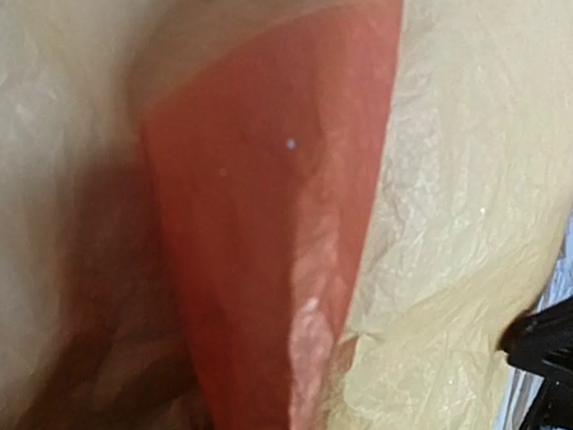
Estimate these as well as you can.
The depth of the point at [517, 349] is 15.2 cm.
The image puts the point at [78, 150] at a depth of 6.2 cm.
As far as I can tell, the point at [119, 206] is 6.8 cm from the camera.
In camera coordinates, the point at [126, 176] has a depth of 6.7 cm.
Measured in 3D, the distance from the point at [517, 349] to the point at [145, 31] is 16.9 cm.
The depth at the point at [145, 31] is 6.4 cm.
